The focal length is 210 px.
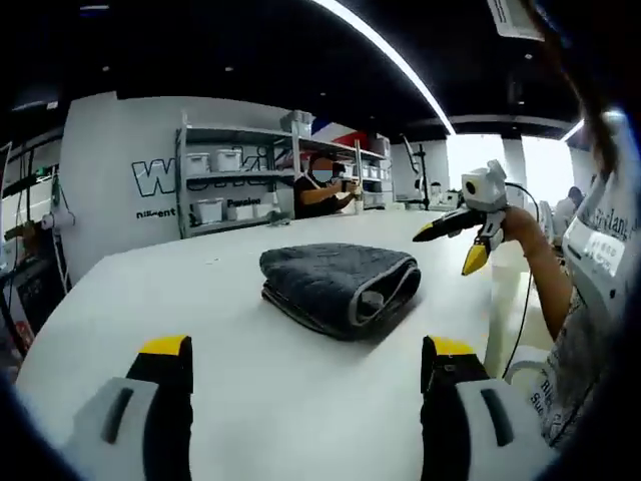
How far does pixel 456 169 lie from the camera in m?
4.594

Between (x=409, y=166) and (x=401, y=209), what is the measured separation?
15.278 feet

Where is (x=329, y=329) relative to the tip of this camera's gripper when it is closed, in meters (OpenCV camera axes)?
(0.017, 0.039, 0.083)

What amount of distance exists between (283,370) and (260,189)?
10.620ft

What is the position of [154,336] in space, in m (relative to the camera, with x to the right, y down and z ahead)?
(-0.199, 0.116, 0.187)

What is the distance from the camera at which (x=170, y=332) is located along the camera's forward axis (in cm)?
20.1

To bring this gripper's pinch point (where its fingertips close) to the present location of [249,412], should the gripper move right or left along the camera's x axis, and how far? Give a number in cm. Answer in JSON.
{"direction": "left", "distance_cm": 4.5}

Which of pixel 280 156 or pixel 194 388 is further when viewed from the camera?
pixel 280 156

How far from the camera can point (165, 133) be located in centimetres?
196.0

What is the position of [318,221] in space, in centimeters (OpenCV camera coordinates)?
(2.1, -11.9, 121.9)

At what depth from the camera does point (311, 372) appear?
0.158m

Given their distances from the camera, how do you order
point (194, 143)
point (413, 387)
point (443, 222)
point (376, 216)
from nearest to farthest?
point (413, 387) < point (443, 222) < point (376, 216) < point (194, 143)

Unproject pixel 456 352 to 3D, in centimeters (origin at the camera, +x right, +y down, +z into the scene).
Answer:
(7.1, 5.5, 7.9)

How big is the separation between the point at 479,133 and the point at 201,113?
6.229 meters

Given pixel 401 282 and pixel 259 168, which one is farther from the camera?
pixel 259 168

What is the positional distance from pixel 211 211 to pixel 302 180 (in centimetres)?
119.7

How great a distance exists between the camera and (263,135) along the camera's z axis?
252.5 cm

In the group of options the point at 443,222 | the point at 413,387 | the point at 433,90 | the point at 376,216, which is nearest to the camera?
the point at 413,387

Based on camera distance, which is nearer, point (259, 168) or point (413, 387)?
point (413, 387)

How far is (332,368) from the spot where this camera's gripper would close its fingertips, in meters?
0.072

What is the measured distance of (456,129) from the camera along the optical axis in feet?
13.891

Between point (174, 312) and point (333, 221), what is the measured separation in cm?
100.1

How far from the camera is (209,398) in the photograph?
118 mm

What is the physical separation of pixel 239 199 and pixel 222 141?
0.904 metres

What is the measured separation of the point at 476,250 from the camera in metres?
0.215

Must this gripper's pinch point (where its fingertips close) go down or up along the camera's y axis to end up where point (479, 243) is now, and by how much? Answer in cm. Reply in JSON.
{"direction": "up", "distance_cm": 5.0}

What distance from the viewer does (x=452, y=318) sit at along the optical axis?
0.677ft
